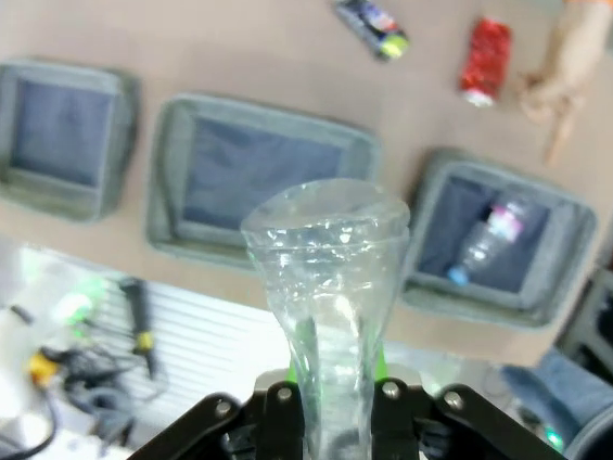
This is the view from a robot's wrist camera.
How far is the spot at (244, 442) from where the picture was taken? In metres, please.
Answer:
0.101
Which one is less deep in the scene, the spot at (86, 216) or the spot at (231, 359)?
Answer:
spot at (86, 216)
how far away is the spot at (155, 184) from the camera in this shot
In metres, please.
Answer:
0.518
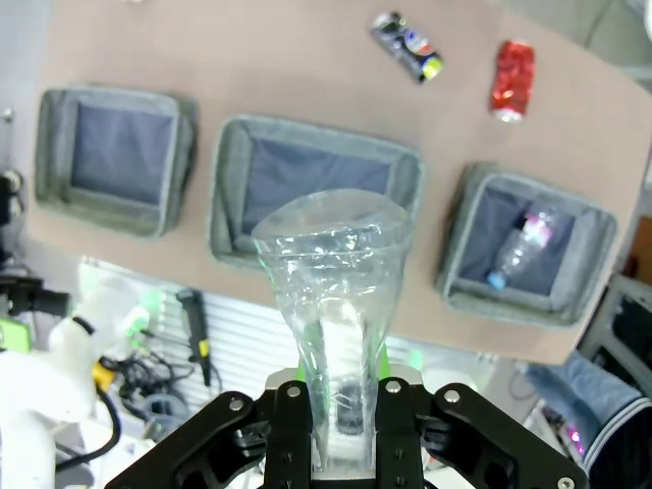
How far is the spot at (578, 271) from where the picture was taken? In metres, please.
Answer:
0.581
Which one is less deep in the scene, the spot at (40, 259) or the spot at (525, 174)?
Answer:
spot at (525, 174)
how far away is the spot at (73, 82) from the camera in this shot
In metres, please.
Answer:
0.526
